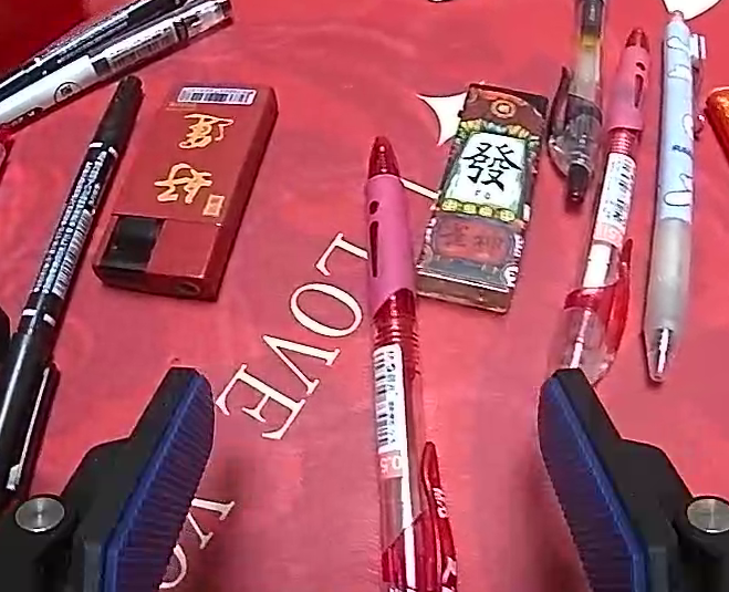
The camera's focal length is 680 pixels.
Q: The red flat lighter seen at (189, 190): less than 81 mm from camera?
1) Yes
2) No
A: 2) No
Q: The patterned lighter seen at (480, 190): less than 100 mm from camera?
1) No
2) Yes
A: 1) No
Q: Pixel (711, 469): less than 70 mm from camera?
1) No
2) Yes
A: 1) No
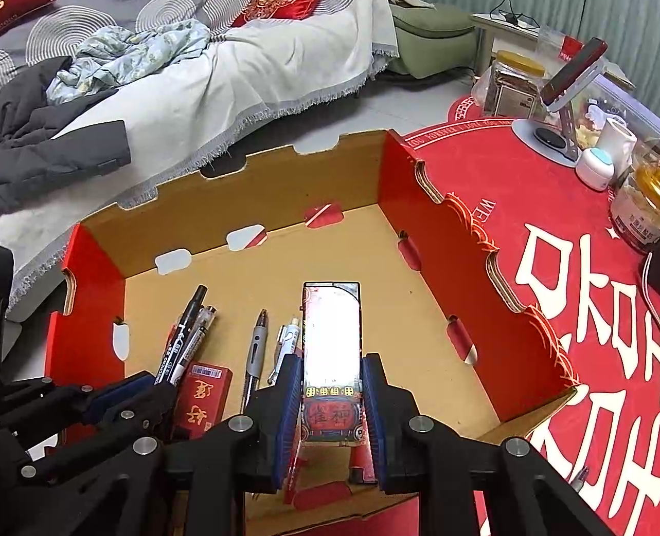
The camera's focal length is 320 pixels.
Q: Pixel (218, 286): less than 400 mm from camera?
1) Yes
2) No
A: 1) Yes
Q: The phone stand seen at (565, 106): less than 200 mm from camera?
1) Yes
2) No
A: 2) No
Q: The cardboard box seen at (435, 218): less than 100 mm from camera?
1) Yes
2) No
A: 2) No
